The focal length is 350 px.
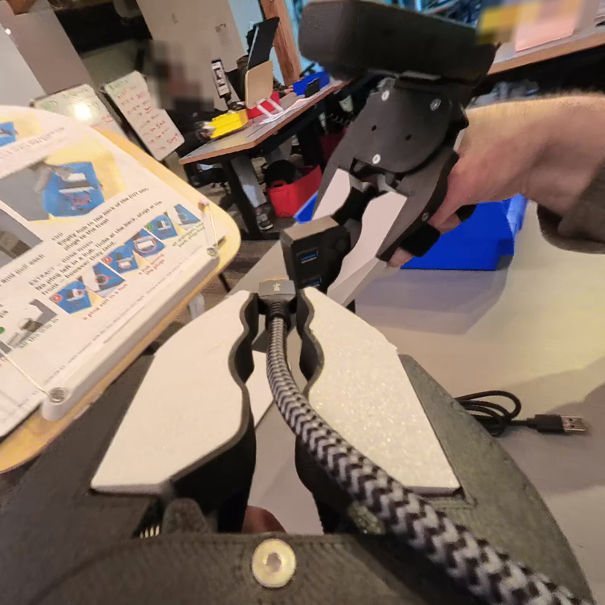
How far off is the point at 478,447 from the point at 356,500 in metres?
0.027

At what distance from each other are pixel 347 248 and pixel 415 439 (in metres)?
0.193

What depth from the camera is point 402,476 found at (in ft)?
0.210

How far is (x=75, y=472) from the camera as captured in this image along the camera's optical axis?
0.196 feet

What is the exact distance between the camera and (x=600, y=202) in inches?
9.86

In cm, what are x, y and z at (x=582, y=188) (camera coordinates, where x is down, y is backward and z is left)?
(-7.4, -25.2, -18.4)

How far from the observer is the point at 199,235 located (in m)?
0.371

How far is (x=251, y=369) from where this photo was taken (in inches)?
4.20

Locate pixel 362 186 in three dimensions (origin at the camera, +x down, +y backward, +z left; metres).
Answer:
(-0.084, -0.265, -0.042)

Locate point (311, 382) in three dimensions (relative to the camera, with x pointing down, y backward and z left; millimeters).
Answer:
(20, -85, -2)

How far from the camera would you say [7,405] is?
0.753ft

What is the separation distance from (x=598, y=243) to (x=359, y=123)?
198 millimetres

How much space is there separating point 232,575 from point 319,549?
0.042ft

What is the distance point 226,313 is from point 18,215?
1.048 feet

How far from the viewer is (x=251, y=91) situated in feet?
8.045

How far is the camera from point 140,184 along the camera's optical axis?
37.6 centimetres

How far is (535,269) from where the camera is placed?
0.458 meters
